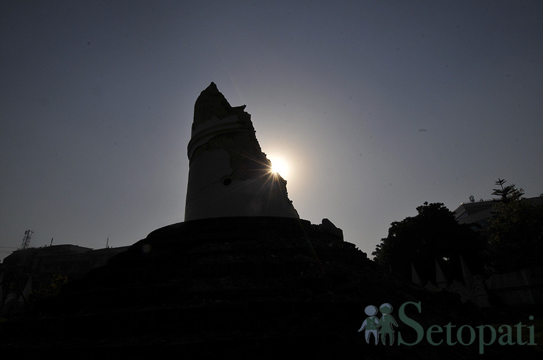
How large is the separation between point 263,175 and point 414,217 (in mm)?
27438

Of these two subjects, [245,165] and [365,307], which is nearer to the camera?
[365,307]

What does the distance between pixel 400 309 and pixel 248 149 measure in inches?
244

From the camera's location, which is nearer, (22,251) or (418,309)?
(418,309)

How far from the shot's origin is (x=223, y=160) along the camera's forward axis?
9.12 meters

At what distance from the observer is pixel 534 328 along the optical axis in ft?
20.9

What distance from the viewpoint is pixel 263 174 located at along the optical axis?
9102 millimetres

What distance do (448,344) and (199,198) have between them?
22.7ft

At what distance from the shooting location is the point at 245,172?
8898 millimetres

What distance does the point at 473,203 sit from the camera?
180 feet

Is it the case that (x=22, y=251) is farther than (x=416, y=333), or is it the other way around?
(x=22, y=251)

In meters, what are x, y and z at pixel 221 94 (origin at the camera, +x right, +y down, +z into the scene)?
(-1.80, -3.07, 10.52)

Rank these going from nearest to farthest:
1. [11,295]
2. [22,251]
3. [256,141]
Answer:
[256,141], [11,295], [22,251]

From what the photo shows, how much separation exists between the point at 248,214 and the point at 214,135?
3.06 m

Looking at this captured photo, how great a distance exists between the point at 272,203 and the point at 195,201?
93.8 inches

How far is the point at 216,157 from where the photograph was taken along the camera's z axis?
926 centimetres

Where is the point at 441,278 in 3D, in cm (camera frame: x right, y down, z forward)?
(1146, 669, 1972)

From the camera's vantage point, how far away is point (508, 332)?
189 inches

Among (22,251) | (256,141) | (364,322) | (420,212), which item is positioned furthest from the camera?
(22,251)

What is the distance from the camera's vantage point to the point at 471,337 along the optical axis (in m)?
4.51

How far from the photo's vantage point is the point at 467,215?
53.6 meters

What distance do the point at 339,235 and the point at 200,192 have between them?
4650 millimetres

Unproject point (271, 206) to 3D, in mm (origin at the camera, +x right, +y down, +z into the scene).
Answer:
(9, 781, 8672)
